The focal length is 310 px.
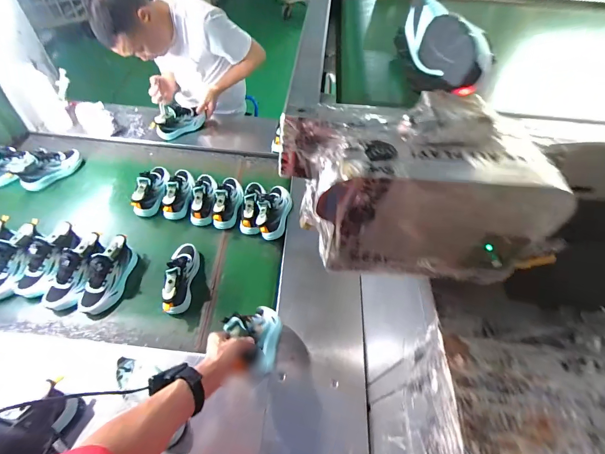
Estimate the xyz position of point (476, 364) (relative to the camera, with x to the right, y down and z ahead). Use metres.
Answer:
(0.234, 0.185, 0.443)

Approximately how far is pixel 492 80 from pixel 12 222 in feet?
5.051

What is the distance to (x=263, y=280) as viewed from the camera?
3.158ft

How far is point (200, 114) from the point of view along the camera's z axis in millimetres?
1269

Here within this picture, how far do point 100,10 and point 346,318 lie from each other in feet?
3.865

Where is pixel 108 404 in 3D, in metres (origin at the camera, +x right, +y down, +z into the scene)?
(-0.442, 0.402, 0.702)

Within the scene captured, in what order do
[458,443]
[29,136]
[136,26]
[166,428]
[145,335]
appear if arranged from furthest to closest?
1. [29,136]
2. [136,26]
3. [145,335]
4. [166,428]
5. [458,443]

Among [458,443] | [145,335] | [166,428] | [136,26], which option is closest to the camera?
[458,443]

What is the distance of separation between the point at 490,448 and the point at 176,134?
1.286 metres

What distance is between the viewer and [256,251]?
3.365ft

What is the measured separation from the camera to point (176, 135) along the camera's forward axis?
1239 millimetres

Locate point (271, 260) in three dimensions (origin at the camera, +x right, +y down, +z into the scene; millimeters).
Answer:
(-101, 106, 1007)

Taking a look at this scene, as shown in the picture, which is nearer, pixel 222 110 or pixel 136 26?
pixel 136 26

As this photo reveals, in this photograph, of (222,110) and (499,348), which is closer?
(499,348)

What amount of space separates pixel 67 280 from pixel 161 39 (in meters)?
0.876

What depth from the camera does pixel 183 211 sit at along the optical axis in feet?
3.478

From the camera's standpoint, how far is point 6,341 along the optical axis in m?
0.804

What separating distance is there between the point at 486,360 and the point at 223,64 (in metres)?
1.308

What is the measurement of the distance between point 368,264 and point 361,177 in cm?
18.0

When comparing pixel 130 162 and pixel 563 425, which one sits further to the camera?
pixel 130 162

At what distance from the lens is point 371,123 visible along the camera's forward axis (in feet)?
1.207

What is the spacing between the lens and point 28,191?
1.031 meters

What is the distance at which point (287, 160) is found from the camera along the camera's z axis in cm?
42.0
